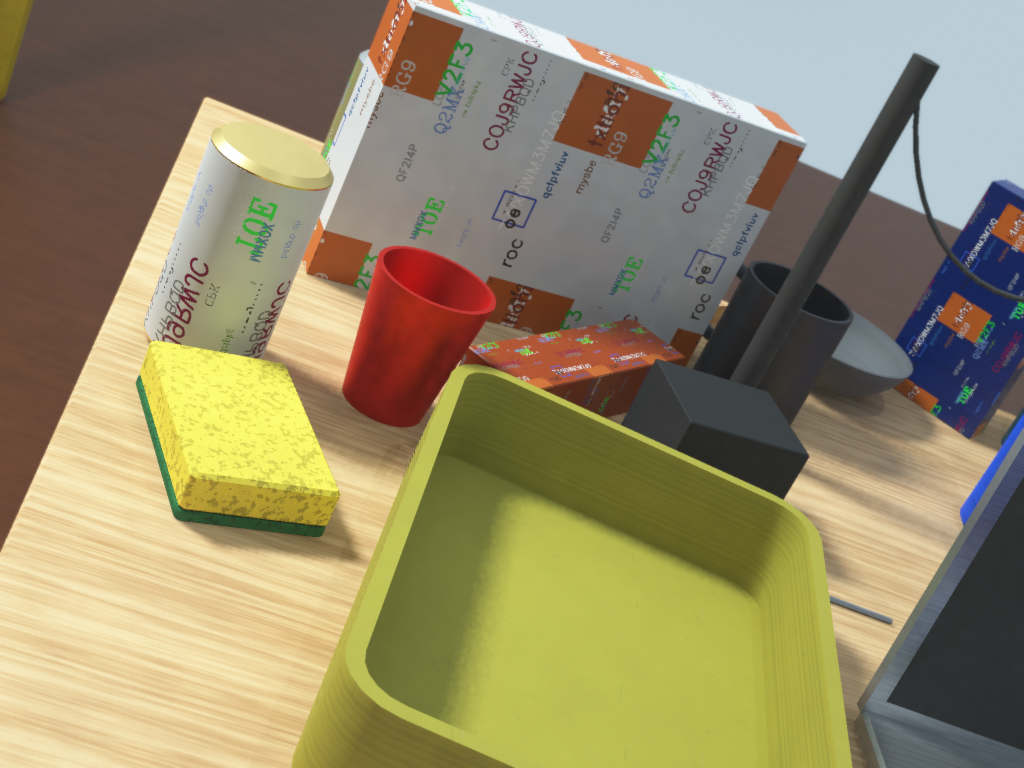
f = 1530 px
measured depth of the point at x=992, y=233 (inches):
46.8
the can near x=239, y=241 camera distance (inches):
30.2
closer to camera (the box near x=971, y=321 vs the sponge near x=234, y=441):
sponge
depth of the cup near x=413, y=333 (inches):
31.9
